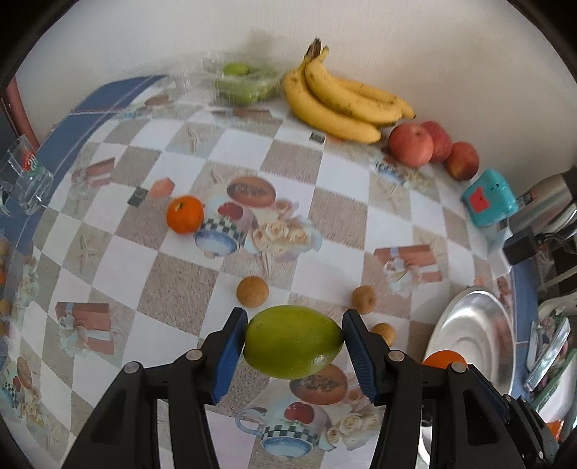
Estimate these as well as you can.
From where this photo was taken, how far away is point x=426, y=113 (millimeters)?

318 mm or so.

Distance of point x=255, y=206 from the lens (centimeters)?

It's roughly 22.5 cm from the lens.

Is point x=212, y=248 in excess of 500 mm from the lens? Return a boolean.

false

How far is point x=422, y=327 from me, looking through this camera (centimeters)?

I'd say 20.8 cm.

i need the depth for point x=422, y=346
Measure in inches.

7.9 in from the camera.

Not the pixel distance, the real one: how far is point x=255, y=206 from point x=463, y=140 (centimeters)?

~47.3 cm

